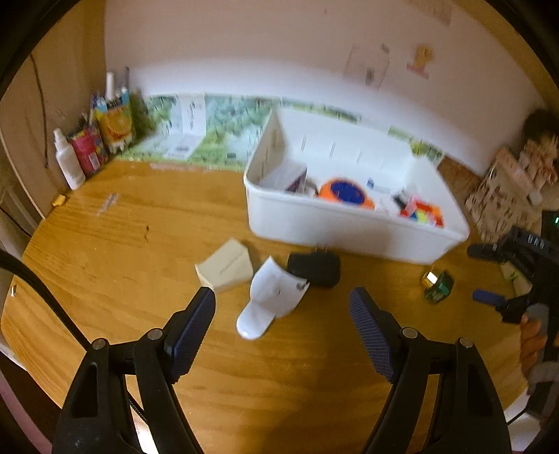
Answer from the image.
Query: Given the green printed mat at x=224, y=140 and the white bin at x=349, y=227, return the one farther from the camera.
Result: The green printed mat.
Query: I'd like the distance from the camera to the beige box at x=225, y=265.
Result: Approximately 21.2 centimetres.
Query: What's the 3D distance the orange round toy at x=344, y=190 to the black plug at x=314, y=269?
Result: Approximately 13.2 centimetres.
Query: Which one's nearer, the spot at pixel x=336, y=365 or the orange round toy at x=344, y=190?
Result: The spot at pixel x=336, y=365.
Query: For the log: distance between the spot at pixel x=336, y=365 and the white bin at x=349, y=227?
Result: Approximately 14.9 centimetres.
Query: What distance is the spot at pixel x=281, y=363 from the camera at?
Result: Approximately 18.2 centimetres.
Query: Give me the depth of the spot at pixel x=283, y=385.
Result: Approximately 16.8 centimetres.
